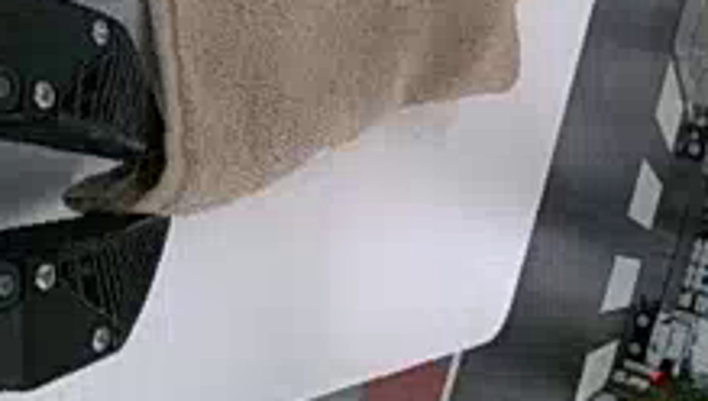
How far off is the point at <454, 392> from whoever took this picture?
11.1 ft.
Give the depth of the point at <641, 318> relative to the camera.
29.7 ft.
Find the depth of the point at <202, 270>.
0.9 ft.
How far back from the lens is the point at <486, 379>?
12.4 ft.
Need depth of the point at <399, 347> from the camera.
1.4 ft.
